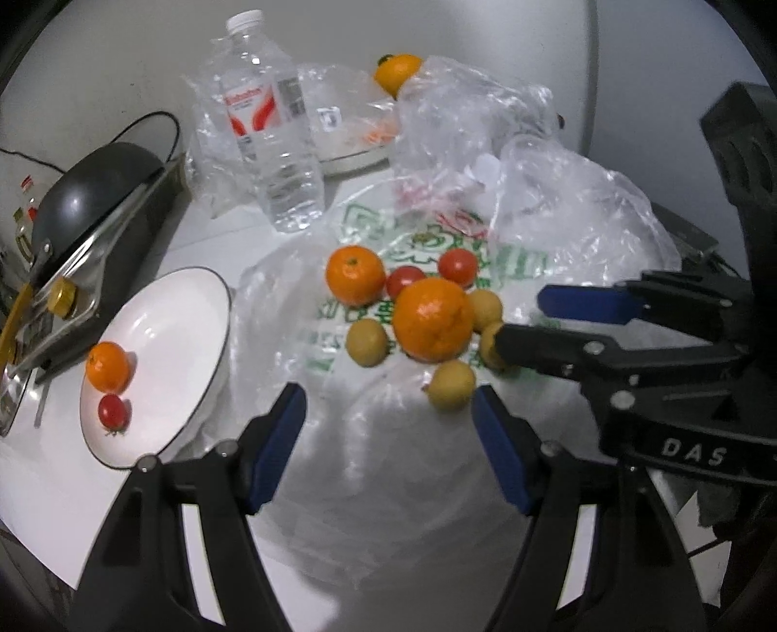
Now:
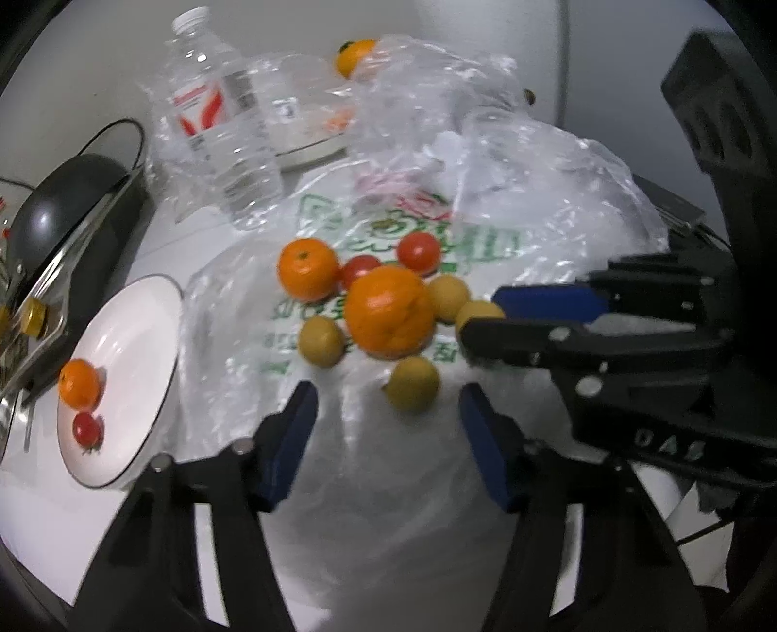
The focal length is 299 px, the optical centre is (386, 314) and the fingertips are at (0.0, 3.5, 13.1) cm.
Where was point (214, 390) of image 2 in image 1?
[261, 381]
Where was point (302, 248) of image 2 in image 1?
[352, 255]
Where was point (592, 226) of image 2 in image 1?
[614, 253]
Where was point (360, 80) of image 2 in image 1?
[407, 100]
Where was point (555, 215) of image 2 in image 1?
[581, 240]
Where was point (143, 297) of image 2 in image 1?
[182, 287]
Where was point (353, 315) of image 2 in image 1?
[402, 319]
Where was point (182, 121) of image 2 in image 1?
[232, 120]
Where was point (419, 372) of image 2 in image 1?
[457, 375]
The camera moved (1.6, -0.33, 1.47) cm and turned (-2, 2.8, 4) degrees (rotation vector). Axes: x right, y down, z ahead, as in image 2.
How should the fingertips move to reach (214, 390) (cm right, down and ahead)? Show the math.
In image 1: (261, 381)
Lens distortion: too large to triangulate
Depth by eye ≈ 12.8 cm
Right of the camera ≈ -8.6 cm
Down from the camera ≈ 3.8 cm
From the fingertips = (right, down, depth) − fingertips = (-8.6, 3.8, 12.8) − (0.0, 3.5, 13.1) = (-8.6, 0.3, -0.3) cm
Is that point where the fingertips would close? no
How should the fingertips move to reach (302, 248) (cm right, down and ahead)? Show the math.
In image 1: (352, 255)
Lens distortion: too large to triangulate
Depth by eye ≈ 16.9 cm
Right of the camera ≈ -5.0 cm
Down from the camera ≈ -3.9 cm
From the fingertips = (right, down, depth) − fingertips = (-5.0, -3.9, 16.9) − (0.0, 3.5, 13.1) = (-5.0, -7.4, 3.8) cm
Is that point where the fingertips would close? no
